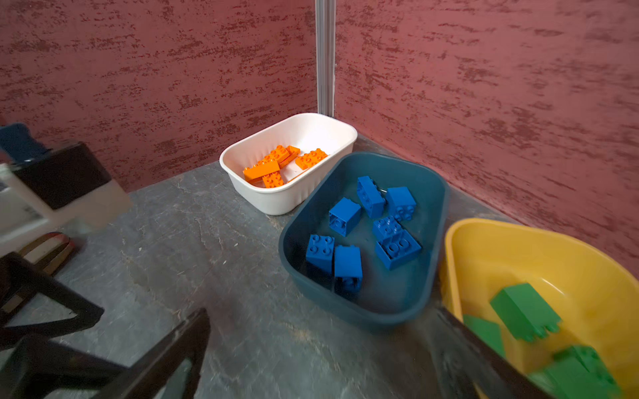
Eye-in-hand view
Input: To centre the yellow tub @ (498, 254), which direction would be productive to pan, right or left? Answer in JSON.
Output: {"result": "right"}
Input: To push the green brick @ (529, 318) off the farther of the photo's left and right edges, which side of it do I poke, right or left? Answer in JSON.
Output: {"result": "right"}
